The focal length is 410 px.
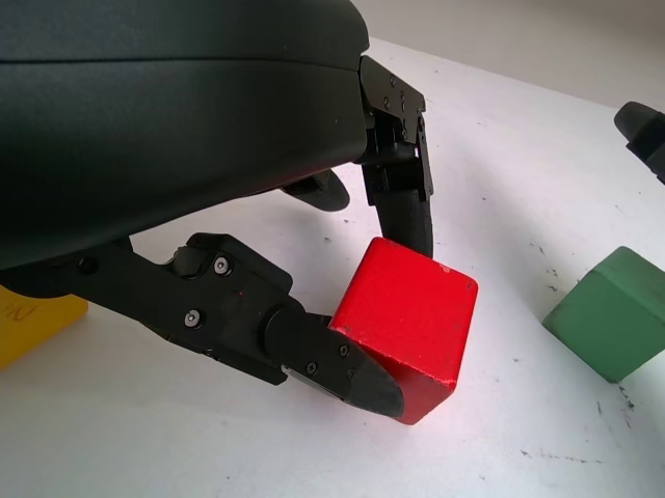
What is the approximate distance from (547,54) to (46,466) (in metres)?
0.683

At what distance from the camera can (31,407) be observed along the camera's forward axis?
0.127 metres

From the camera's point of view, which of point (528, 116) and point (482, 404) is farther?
point (528, 116)

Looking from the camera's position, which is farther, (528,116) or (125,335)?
(528,116)

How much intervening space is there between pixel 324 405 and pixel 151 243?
0.108 metres

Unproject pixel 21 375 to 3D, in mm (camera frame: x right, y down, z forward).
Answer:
(-103, 43, 133)

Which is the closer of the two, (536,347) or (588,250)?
(536,347)

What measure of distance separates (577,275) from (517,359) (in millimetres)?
108

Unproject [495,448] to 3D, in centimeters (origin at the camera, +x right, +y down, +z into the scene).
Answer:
(6.7, 8.4, 16.7)

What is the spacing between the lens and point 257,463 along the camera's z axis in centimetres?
13.6

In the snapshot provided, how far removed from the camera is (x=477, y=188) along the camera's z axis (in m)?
0.324

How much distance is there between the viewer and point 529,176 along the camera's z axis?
0.368 metres

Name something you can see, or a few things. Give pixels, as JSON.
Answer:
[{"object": "yellow block", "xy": [26, 323]}]

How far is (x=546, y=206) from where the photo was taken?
0.336 meters

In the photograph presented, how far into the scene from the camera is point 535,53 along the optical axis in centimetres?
56.9

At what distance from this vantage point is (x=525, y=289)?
249mm

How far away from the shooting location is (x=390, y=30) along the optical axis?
528mm
